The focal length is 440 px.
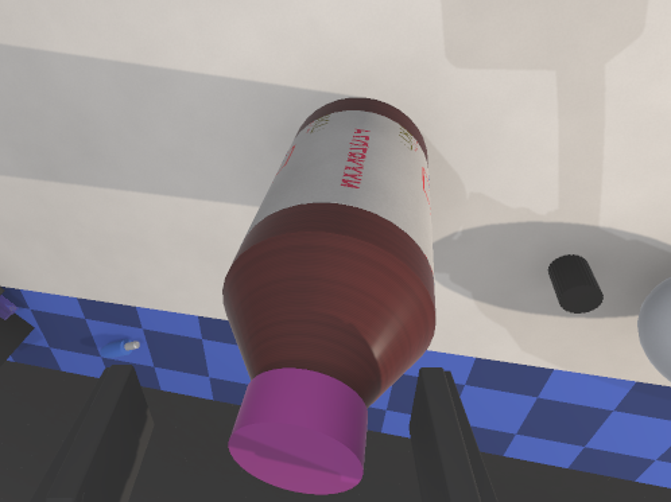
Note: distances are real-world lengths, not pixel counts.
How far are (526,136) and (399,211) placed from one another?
9.1cm

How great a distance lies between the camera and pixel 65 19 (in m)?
0.18

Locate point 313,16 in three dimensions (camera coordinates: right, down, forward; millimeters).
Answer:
(-9, -91, 167)

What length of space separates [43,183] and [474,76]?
9.07 inches

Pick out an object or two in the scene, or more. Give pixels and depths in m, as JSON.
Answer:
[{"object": "cap", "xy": [574, 284], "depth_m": 0.206}, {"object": "bottle", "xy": [332, 294], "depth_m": 0.107}, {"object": "plug", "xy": [119, 349], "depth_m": 0.315}]

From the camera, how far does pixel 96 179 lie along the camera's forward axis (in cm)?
23.2

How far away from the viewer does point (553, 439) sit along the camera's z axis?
0.32m

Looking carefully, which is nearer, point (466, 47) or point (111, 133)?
point (466, 47)

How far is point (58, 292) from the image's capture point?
0.30 meters

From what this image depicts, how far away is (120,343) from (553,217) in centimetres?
28.9

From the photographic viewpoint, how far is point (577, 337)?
254mm

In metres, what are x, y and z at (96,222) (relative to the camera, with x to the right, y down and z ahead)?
(-0.141, -0.017, 0.252)

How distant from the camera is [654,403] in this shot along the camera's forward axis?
0.28 meters

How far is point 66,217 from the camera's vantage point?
253 mm

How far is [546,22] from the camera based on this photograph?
15.9 cm

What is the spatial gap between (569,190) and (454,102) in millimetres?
66
